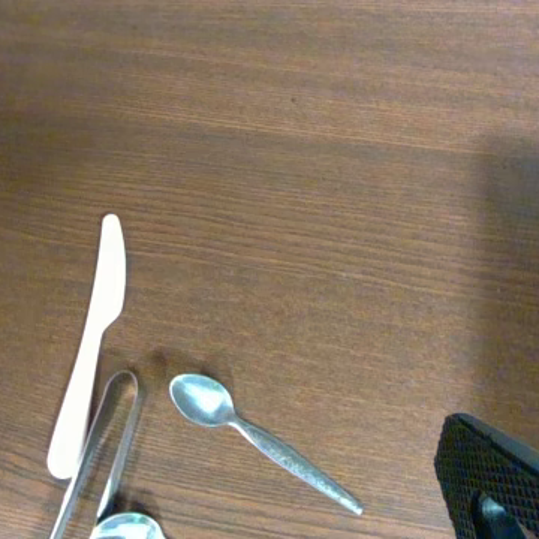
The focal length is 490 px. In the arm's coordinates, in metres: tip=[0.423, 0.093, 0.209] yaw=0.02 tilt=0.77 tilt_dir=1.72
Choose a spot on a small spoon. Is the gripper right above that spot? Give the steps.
Small spoon: at (201, 397)
Going straight down, the gripper lands at: (253, 429)
Offset right in the picture: about -0.033 m
Offset up in the picture: about 0.019 m
Picture right, in the arm's axes = (cos(yaw), sin(yaw)) = (cos(0.02), sin(0.02)) = (1.000, 0.020)
Picture up, in the arm's axes = (-sin(yaw), cos(yaw)) = (-0.020, 1.000)
Move = offset right * picture right + offset up * picture up = -0.033 * (1.000, 0.020) + 0.019 * (-0.020, 1.000) = (-0.033, 0.018) m
New position = tip + move = (0.423, 0.093) + (-0.033, 0.018) = (0.390, 0.111) m
Distance to move = sqrt((-0.033)^2 + 0.018^2) = 0.038 m
Lined up (within 0.02 m)? 0.038 >= 0.02, so no
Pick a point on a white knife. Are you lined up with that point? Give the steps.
White knife: at (68, 439)
Going straight down, the gripper lands at: (253, 429)
Offset right in the picture: about -0.120 m
Offset up in the picture: about -0.008 m
Picture right, in the arm's axes = (cos(yaw), sin(yaw)) = (cos(0.02), sin(0.02)) = (1.000, 0.020)
Picture up, in the arm's axes = (-sin(yaw), cos(yaw)) = (-0.020, 1.000)
Move = offset right * picture right + offset up * picture up = -0.120 * (1.000, 0.020) + (-0.008) * (-0.020, 1.000) = (-0.120, -0.010) m
New position = tip + move = (0.423, 0.093) + (-0.120, -0.010) = (0.303, 0.083) m
Distance to move = sqrt((-0.120)^2 + (-0.010)^2) = 0.120 m
Lined up (within 0.02 m)? 0.120 >= 0.02, so no
